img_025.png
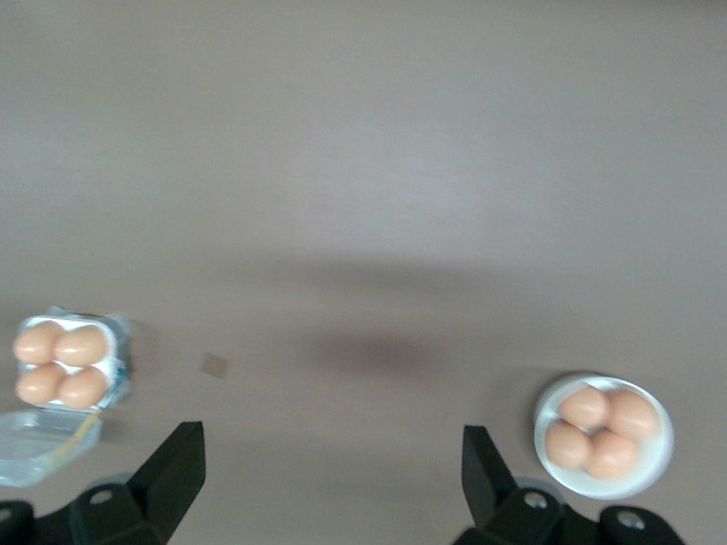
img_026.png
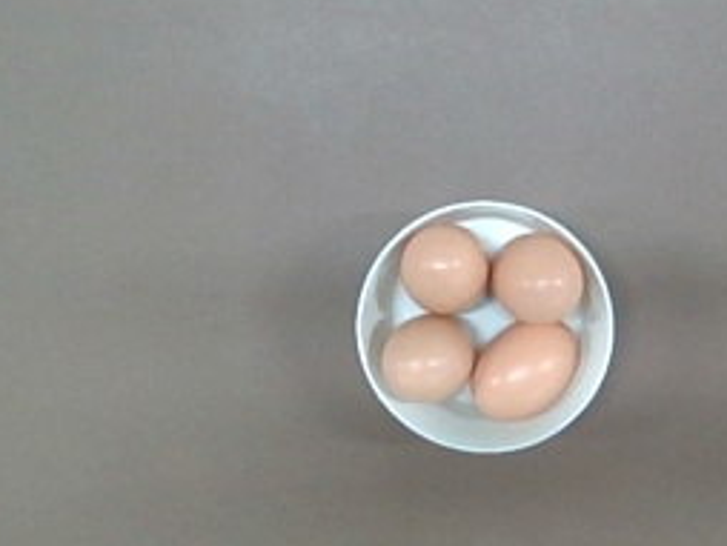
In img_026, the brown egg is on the right.
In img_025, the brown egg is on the left.
